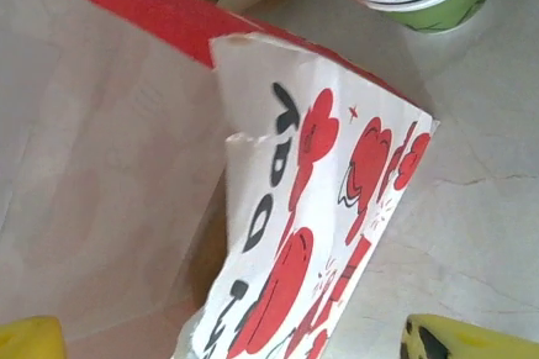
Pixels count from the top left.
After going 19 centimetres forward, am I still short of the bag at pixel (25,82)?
No
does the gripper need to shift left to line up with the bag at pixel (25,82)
Yes
